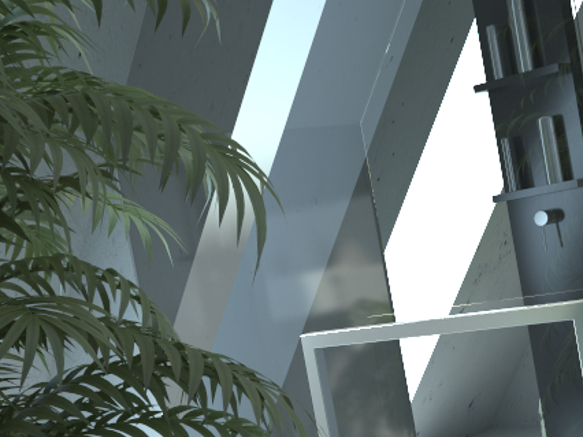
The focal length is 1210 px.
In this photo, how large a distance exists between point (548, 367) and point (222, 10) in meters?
1.04

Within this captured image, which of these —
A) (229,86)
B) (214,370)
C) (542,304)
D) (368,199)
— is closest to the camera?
(214,370)

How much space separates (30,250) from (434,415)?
0.95m

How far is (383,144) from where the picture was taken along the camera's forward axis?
241 centimetres

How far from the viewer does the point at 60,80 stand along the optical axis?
1583 millimetres

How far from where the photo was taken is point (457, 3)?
2.28 metres

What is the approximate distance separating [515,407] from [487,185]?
0.42 metres

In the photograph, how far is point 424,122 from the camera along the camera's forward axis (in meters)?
2.34

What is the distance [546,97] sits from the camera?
2178 mm

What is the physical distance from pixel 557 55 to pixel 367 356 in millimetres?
722

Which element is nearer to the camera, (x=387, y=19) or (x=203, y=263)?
(x=387, y=19)

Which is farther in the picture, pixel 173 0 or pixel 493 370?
pixel 173 0

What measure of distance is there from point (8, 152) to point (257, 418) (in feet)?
1.18

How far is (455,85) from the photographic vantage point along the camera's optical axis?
7.53ft

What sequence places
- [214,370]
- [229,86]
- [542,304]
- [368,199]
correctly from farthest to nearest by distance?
[229,86]
[368,199]
[542,304]
[214,370]

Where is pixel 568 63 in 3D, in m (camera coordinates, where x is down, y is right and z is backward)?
(-0.27, 0.48, -2.15)

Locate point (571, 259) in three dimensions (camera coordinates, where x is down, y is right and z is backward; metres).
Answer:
(0.07, 0.50, -2.17)

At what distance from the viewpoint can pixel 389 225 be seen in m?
2.42

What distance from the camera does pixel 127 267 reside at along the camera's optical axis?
9.57ft

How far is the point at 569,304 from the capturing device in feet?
6.70

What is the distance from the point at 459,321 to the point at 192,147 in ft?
3.46

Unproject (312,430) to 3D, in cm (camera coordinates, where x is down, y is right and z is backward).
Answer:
(46, 5, -260)

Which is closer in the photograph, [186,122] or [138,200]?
[186,122]
